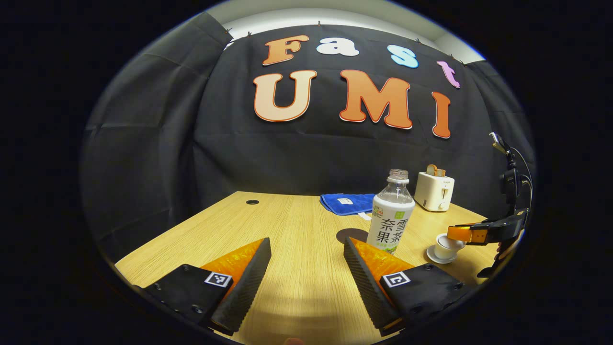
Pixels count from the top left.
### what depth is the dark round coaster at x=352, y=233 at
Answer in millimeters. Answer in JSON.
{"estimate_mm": 379}

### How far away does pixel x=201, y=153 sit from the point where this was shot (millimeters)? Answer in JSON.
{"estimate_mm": 670}

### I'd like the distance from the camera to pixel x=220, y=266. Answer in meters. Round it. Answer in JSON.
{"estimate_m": 0.08}

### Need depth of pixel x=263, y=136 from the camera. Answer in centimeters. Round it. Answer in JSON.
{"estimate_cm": 67}

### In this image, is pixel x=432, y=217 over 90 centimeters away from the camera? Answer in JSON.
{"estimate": false}

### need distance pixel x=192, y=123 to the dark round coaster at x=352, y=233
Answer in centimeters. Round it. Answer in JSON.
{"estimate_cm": 94}

